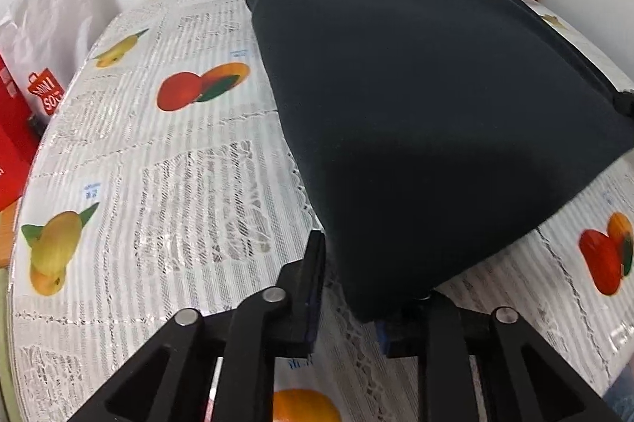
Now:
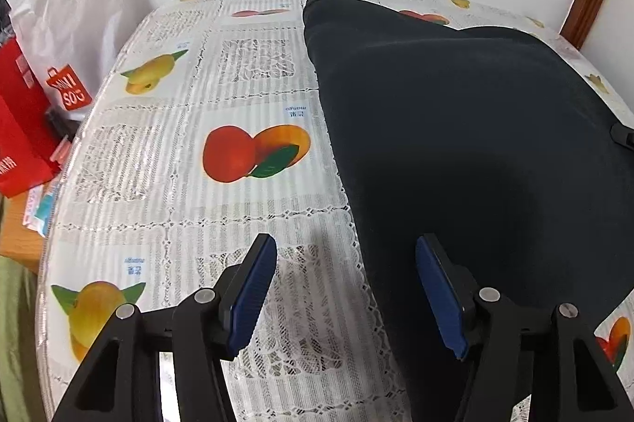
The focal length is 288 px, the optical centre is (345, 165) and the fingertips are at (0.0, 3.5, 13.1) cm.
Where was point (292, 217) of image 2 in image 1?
[228, 122]
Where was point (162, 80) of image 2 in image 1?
[127, 53]
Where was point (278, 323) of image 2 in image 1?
[208, 210]
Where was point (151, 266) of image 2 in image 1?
[105, 187]
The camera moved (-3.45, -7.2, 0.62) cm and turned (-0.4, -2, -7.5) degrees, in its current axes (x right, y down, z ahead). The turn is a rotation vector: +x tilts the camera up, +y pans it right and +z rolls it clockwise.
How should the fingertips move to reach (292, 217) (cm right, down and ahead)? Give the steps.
Same point in image 1: (228, 122)
Lens distortion: small
Without the rotation = (228, 122) rotated by (0.4, 2, 7.5) degrees = (246, 106)
Shift in y = 106 - 217 = -111 px
Pixels from centre = 106 - 165 = -59 px
Depth = (focal length * move down - pixels from centre * move ahead) / shift = (288 * (-7.2) - (-59) * 0.62) / (-111) = (-2073.6 - (-36.58)) / (-111) = -2037.02 / (-111) = 18.4 cm
Right of the camera = (x - centre x) * depth / focal length = (292 - 345) * 18.4 / 288 = -3.4 cm
Down from the camera = (y - centre y) * depth / focal length = (217 - 165) * 18.4 / 288 = 3.3 cm
Offset = (right, down, depth) - fingertips = (-3.4, 3.3, 18.4) - (0.0, 3.5, 13.1) = (-3.4, -0.2, 5.3) cm
Between the fingers? no
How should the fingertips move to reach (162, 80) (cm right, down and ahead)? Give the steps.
Same point in image 1: (127, 53)
Lens distortion: too large to triangulate
Depth by eye: about 24.1 cm
Right of the camera: about -18.6 cm
Down from the camera: about -8.7 cm
Offset = (right, down, depth) - fingertips = (-18.6, -8.7, 24.1) - (0.0, 3.5, 13.1) = (-18.6, -12.2, 11.0) cm
Between the fingers? no
